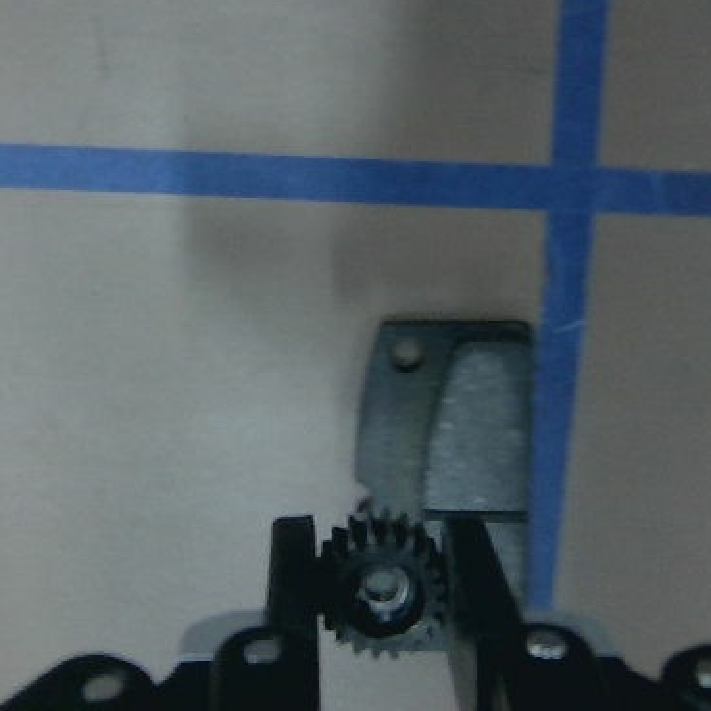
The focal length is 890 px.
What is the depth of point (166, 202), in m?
0.20
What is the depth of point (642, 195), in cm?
19.2
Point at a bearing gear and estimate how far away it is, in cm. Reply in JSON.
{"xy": [383, 567], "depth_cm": 14.1}
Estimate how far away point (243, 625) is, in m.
0.12
